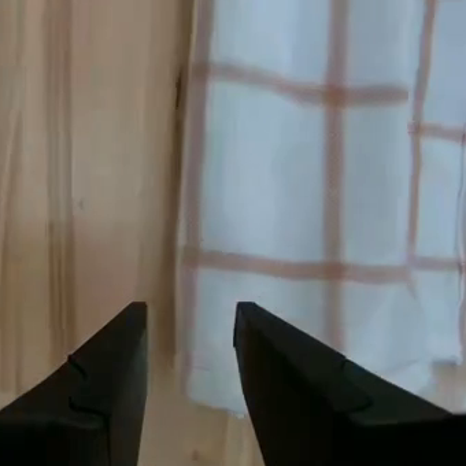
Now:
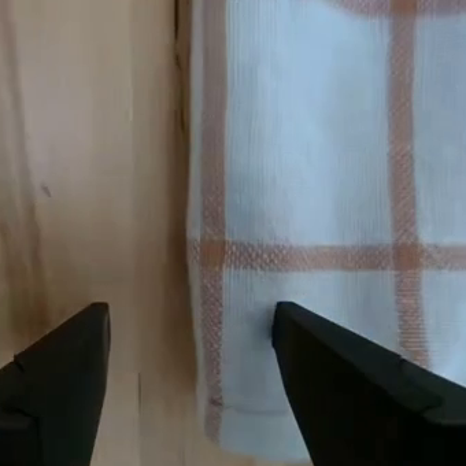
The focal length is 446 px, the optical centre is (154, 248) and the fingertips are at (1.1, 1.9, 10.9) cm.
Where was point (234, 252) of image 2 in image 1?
[207, 257]
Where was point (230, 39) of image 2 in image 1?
[212, 113]
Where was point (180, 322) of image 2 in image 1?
[165, 301]
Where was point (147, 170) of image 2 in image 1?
[150, 196]
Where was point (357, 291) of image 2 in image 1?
[296, 293]
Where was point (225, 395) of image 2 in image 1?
[198, 360]
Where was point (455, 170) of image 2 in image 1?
[373, 212]
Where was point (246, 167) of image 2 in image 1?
[216, 200]
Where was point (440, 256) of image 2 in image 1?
[358, 273]
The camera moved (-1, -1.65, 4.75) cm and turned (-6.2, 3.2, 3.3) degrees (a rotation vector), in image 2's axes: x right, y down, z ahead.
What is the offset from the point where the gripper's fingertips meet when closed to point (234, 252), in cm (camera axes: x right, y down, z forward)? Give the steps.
Same point in image 1: (207, 257)
Lens distortion: small
Without the rotation = (207, 257) rotated by (6.2, -3.2, -3.3) degrees = (181, 206)
Shift in x = 181 - 234 = -53 px
Pixels from centre = 181 - 154 = 27 px
Depth = (focal length · move right - pixels from centre · move ahead) / shift = (446 · (-1) - 27 · 4.75) / (-53) = (-446 - 128.25) / (-53) = -574.25 / (-53) = 10.8 cm
Right of the camera = (x - centre x) · depth / focal length = (234 - 154) · 10.8 / 446 = 1.9 cm
Down from the camera = (y - centre y) · depth / focal length = (252 - 248) · 10.8 / 446 = 0.1 cm
From the fingertips = (right, down, depth) - fingertips = (1.9, 0.1, 10.8) - (1.1, 1.9, 10.9) = (0.8, -1.8, -0.1) cm
Between the fingers? maybe
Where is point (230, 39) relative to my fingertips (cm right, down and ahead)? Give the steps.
Same point in image 1: (212, 113)
Lens distortion: small
Without the rotation = (212, 113) rotated by (6.2, -3.2, -3.3) degrees = (179, 57)
Shift in x = 179 - 230 = -51 px
Pixels from centre = 179 - 154 = 25 px
Depth = (focal length · move right - pixels from centre · move ahead) / shift = (446 · (-1) - 25 · 4.75) / (-51) = (-446 - 118.75) / (-51) = -564.75 / (-51) = 11.1 cm
Right of the camera = (x - centre x) · depth / focal length = (230 - 154) · 11.1 / 446 = 1.9 cm
Down from the camera = (y - centre y) · depth / focal length = (39 - 248) · 11.1 / 446 = -5.2 cm
From the fingertips = (right, down, depth) - fingertips = (1.9, -5.2, 11.1) - (1.1, 1.9, 10.9) = (0.8, -7.1, 0.2) cm
Between the fingers? no
